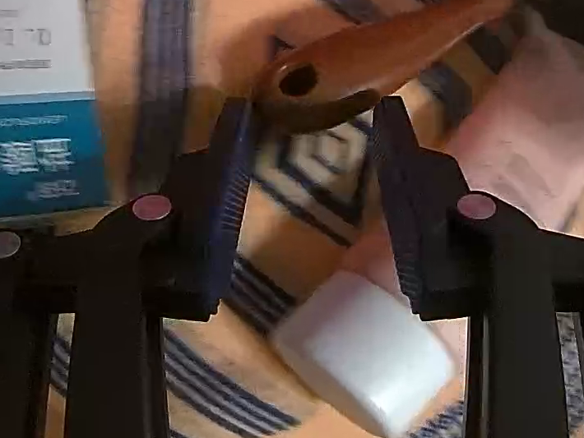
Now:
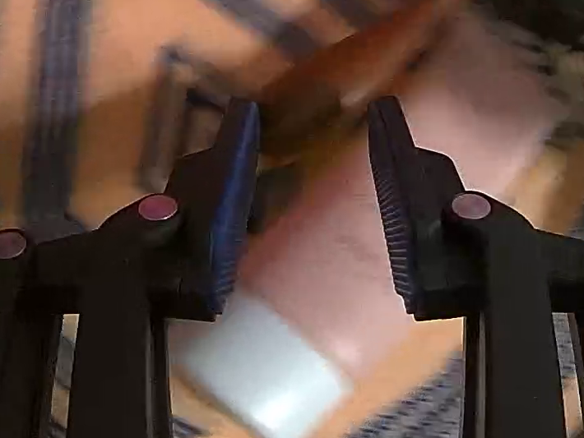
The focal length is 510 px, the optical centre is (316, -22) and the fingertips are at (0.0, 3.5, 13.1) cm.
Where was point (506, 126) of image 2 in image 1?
[577, 124]
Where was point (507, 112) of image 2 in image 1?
[577, 111]
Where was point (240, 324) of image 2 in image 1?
[361, 311]
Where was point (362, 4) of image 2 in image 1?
[452, 2]
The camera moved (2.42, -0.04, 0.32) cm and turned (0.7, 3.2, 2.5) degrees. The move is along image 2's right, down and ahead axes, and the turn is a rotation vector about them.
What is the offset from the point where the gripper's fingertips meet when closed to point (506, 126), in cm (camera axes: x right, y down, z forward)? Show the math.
In image 1: (577, 124)
Lens distortion: too large to triangulate
Depth ≈ 17.3 cm
Right of the camera ≈ 7.0 cm
Down from the camera ≈ 5.5 cm
From the fingertips = (right, down, depth) - fingertips = (7.0, 5.5, 17.3) - (0.0, 3.5, 13.1) = (7.0, 2.0, 4.2) cm
Between the fingers? no
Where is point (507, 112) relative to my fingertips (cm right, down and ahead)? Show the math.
In image 1: (577, 111)
Lens distortion: too large to triangulate
Depth ≈ 17.7 cm
Right of the camera ≈ 7.1 cm
Down from the camera ≈ 5.0 cm
From the fingertips = (right, down, depth) - fingertips = (7.1, 5.0, 17.7) - (0.0, 3.5, 13.1) = (7.1, 1.5, 4.6) cm
Between the fingers? no
